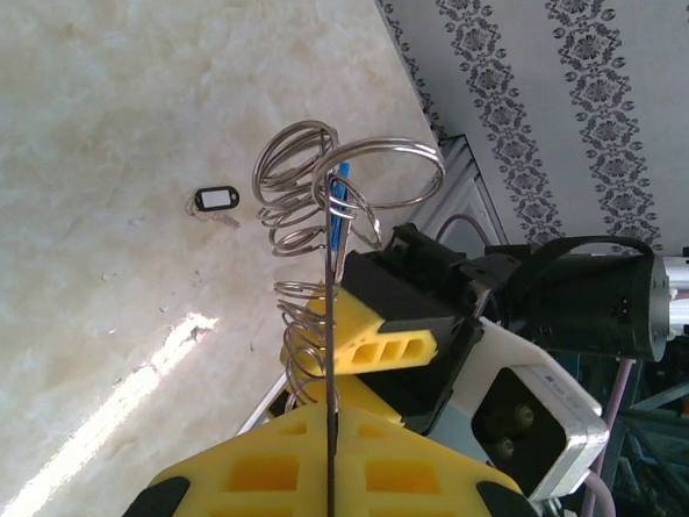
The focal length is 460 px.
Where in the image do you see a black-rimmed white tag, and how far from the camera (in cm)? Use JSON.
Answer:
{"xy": [213, 200], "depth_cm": 42.7}

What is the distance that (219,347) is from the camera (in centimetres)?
43.1

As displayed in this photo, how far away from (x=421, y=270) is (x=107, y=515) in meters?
0.331

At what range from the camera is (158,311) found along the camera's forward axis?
391 millimetres

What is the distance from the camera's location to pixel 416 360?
0.191m

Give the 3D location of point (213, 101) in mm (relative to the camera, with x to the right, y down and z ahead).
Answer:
(-125, -150, 433)

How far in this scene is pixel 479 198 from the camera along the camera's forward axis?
0.786 m

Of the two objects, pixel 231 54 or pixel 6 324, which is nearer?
pixel 6 324

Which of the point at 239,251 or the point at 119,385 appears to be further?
the point at 239,251

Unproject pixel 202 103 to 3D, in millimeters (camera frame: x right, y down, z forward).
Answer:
(-133, -145, 426)

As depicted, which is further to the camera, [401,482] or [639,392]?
[639,392]

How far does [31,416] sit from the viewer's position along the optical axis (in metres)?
0.321

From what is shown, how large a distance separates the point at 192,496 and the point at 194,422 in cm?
38.9

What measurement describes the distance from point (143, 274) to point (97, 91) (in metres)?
0.152

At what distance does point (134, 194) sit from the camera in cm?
37.9

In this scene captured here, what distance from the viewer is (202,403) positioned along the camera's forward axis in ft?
1.369

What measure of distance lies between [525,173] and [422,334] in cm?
63.8

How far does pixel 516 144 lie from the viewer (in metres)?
0.720
